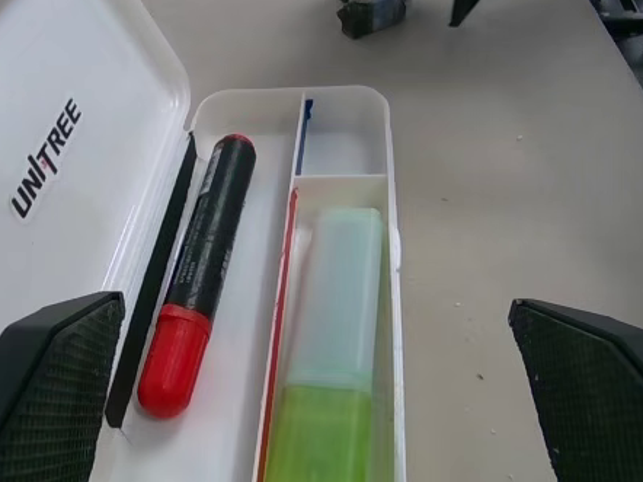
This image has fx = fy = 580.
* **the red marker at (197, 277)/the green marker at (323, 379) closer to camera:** the green marker
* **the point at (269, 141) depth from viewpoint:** 10.3 in
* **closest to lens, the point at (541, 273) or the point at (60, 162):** the point at (60, 162)
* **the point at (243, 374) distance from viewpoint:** 7.4 in
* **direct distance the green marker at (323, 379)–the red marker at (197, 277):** 2.3 in
